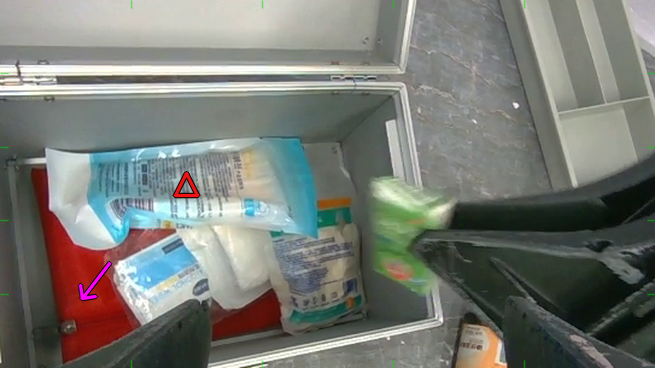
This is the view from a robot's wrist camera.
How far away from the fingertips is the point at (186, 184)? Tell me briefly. 23.9 cm.
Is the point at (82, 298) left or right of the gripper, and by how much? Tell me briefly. For the point at (82, 298): 18.0 cm left.
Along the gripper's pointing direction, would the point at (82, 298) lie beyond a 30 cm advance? no
